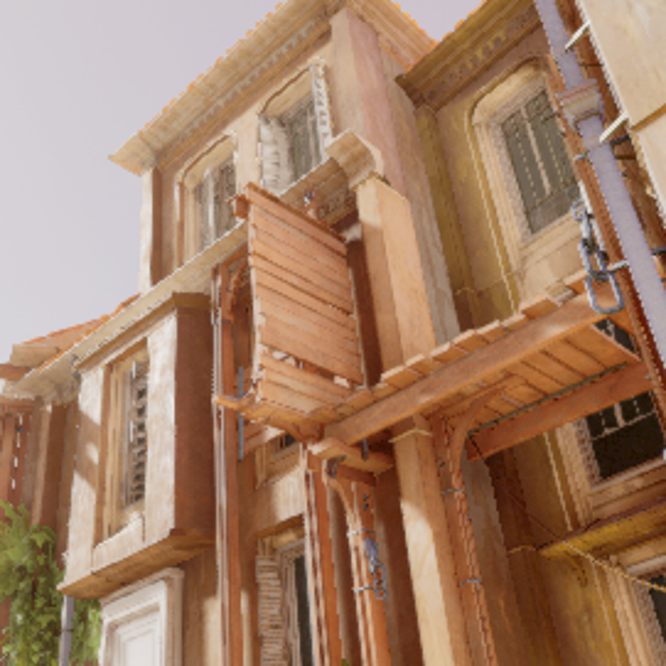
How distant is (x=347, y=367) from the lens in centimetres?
1012

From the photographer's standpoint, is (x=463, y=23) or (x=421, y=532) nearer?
(x=421, y=532)

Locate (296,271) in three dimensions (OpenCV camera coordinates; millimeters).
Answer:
(-427, -789, 10217)

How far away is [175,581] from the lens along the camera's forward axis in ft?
37.4

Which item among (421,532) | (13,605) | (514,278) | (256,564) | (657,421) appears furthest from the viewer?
(13,605)

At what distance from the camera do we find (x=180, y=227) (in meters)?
14.8

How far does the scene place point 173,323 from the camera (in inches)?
509

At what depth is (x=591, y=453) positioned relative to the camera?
9780 mm

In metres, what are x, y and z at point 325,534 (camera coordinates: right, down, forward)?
(-0.05, 2.44, 9.57)

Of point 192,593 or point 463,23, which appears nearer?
point 192,593

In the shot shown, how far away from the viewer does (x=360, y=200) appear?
11.1m

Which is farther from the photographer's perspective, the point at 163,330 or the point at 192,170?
the point at 192,170

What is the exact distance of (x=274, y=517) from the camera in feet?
34.7

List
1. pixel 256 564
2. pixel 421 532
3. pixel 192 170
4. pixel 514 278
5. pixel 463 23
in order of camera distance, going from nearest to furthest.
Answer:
pixel 421 532, pixel 256 564, pixel 514 278, pixel 463 23, pixel 192 170

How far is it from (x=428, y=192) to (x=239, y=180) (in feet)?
11.1

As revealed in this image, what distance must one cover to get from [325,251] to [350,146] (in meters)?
1.54

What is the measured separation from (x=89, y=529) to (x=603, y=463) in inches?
309

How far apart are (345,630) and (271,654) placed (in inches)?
52.8

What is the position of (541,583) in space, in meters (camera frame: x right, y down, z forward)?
(2.56, 3.04, 9.31)

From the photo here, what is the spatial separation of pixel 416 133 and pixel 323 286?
13.9 ft

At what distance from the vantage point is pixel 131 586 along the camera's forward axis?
38.8 feet

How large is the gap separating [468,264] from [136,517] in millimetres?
6320

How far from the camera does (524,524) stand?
965cm
